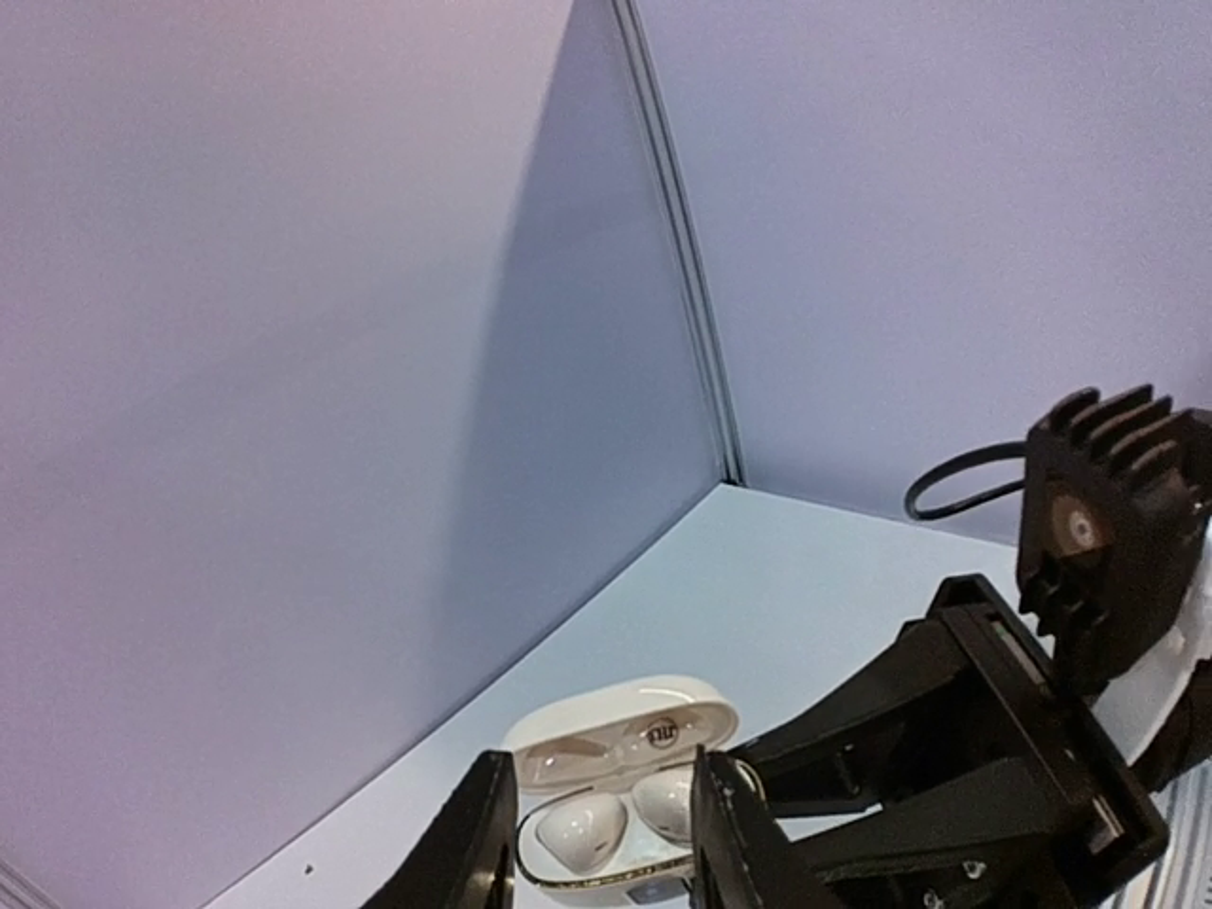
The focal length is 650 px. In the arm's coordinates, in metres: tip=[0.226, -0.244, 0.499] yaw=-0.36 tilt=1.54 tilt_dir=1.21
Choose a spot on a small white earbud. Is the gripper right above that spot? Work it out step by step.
Small white earbud: pixel (582, 832)
Going straight down, the gripper lands at: (648, 879)
Offset right in the picture ≈ -0.012 m
Offset up in the picture ≈ 0.009 m
Picture right, in the arm's axes = (cos(yaw), sin(yaw)) = (cos(-0.36), sin(-0.36)) = (0.936, -0.352)
Picture up, in the arm's axes = (-sin(yaw), cos(yaw)) = (0.352, 0.936)
Move = offset right × picture right + offset up × picture up = -0.012 × (0.936, -0.352) + 0.009 × (0.352, 0.936) = (-0.008, 0.013) m
Target = tip + move = (0.226, -0.244) + (-0.008, 0.013) = (0.218, -0.231) m
Distance to move = √((-0.008)² + 0.013²) = 0.015 m
Lined up (within 0.02 m)? 0.015 < 0.02, so yes
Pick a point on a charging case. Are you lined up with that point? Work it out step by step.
Charging case: pixel (599, 739)
Going straight down, the gripper lands at: (648, 879)
Offset right in the picture ≈ -0.005 m
Offset up in the picture ≈ 0.024 m
Picture right, in the arm's axes = (cos(yaw), sin(yaw)) = (cos(-0.36), sin(-0.36)) = (0.936, -0.352)
Picture up, in the arm's axes = (-sin(yaw), cos(yaw)) = (0.352, 0.936)
Move = offset right × picture right + offset up × picture up = -0.005 × (0.936, -0.352) + 0.024 × (0.352, 0.936) = (0.004, 0.024) m
Target = tip + move = (0.226, -0.244) + (0.004, 0.024) = (0.230, -0.220) m
Distance to move = √(0.004² + 0.024²) = 0.024 m
Lined up (within 0.02 m)? 0.024 ≥ 0.02, so no
